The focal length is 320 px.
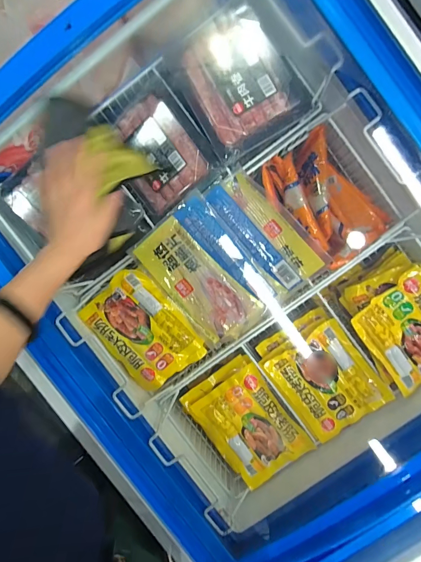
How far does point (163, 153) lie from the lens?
0.650 meters

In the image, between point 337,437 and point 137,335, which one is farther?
point 337,437

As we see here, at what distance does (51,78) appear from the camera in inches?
20.47

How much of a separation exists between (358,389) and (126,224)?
0.564 m

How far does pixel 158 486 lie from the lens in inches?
22.71

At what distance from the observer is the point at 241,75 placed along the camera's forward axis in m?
0.587

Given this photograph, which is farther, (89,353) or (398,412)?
(398,412)

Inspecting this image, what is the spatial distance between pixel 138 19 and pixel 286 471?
0.910 metres

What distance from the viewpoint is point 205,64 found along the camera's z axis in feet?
1.957

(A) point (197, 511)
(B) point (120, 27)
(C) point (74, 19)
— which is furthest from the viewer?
(A) point (197, 511)

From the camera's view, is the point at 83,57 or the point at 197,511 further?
the point at 197,511

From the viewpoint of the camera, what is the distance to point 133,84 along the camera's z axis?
0.664 meters

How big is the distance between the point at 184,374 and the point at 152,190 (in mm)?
405

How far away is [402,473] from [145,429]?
0.441 metres

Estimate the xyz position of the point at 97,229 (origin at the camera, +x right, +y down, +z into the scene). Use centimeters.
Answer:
(-17.2, -7.7, 49.1)

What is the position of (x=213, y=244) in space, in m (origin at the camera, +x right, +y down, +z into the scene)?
(0.005, -0.070, 0.635)

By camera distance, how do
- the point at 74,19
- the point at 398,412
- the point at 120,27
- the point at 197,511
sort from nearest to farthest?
the point at 74,19 < the point at 120,27 < the point at 197,511 < the point at 398,412

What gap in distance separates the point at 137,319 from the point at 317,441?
456 mm

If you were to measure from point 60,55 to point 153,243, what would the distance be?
32.9 cm

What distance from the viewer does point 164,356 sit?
0.632m

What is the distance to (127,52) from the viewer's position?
26.17 inches

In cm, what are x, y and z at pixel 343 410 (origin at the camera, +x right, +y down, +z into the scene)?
(27.8, 27.2, 67.7)

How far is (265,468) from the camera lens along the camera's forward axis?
688 mm
